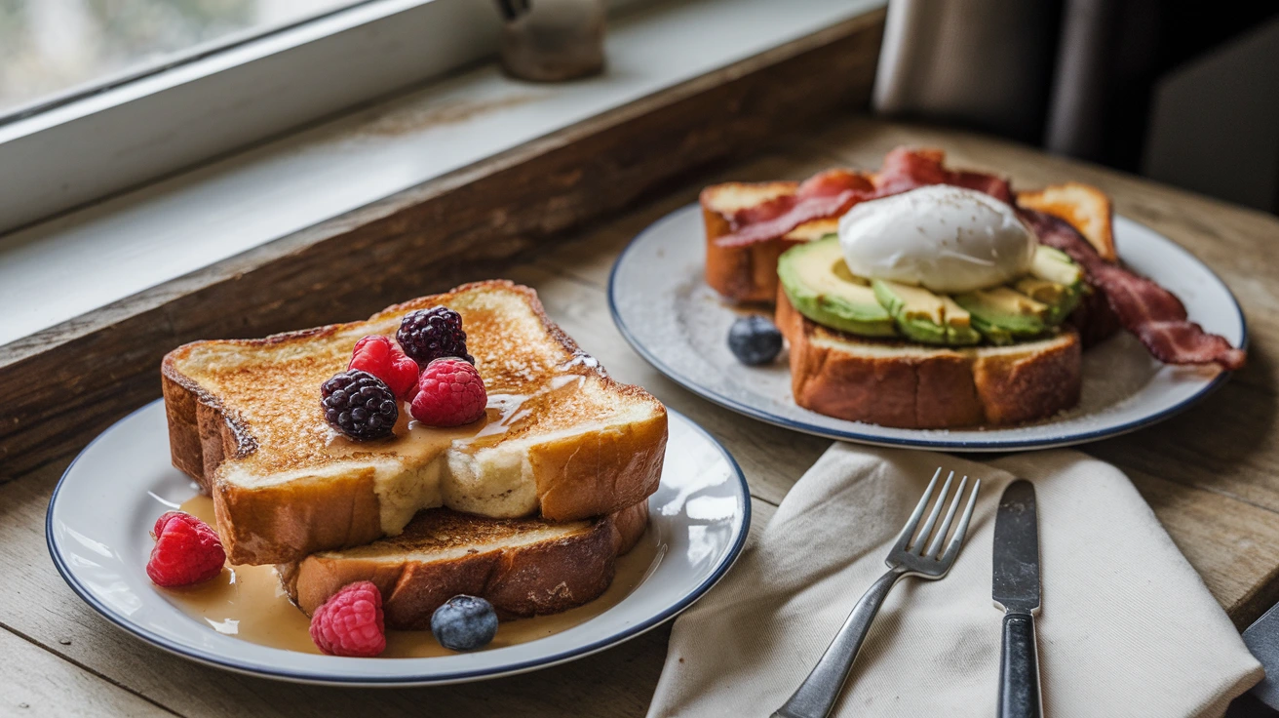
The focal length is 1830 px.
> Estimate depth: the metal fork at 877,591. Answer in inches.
23.2
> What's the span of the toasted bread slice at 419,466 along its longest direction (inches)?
6.3
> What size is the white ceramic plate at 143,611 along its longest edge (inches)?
8.5
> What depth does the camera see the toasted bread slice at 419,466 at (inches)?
22.6
